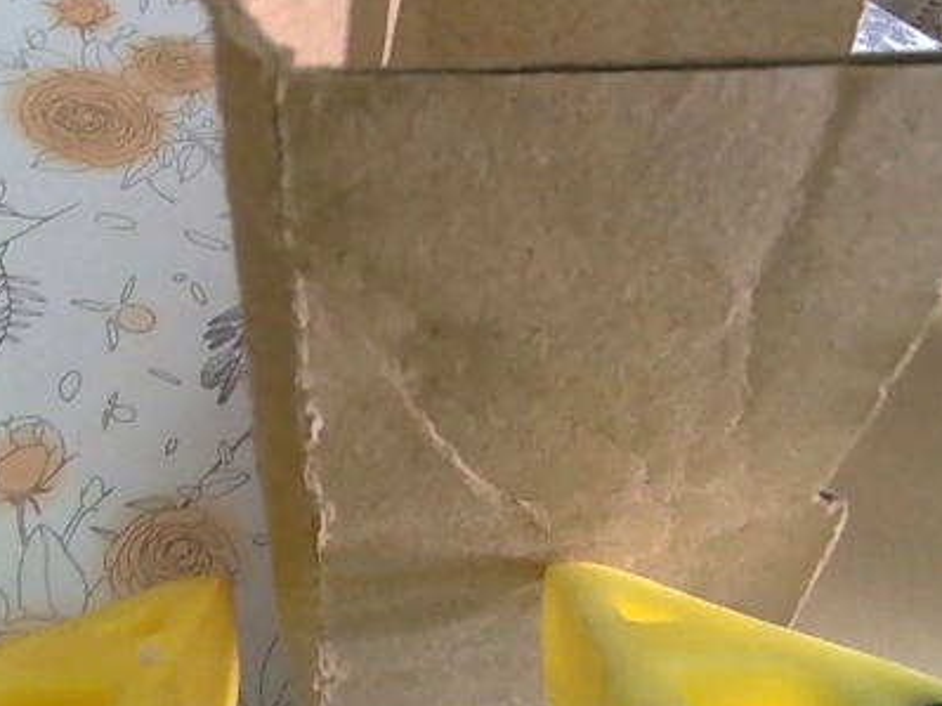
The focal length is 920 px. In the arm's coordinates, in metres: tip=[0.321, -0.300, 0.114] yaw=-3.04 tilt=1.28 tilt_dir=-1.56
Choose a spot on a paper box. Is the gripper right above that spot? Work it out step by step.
Paper box: at (603, 256)
Spot straight below the gripper: (391, 616)
Offset right in the picture ~ 0.003 m
Offset up in the picture ~ 0.008 m
Picture right, in the arm's axes = (cos(yaw), sin(yaw)) = (cos(-3.04), sin(-3.04)) = (-0.995, -0.101)
Picture up, in the arm's axes = (-sin(yaw), cos(yaw)) = (0.101, -0.995)
Move = offset right * picture right + offset up * picture up = 0.003 * (-0.995, -0.101) + 0.008 * (0.101, -0.995) = (-0.002, -0.008) m
Target = tip + move = (0.321, -0.300) + (-0.002, -0.008) = (0.319, -0.308) m
Distance to move = sqrt((-0.002)**2 + (-0.008)**2) = 0.008 m
Lined up (within 0.02 m)? 0.008 < 0.02, so yes
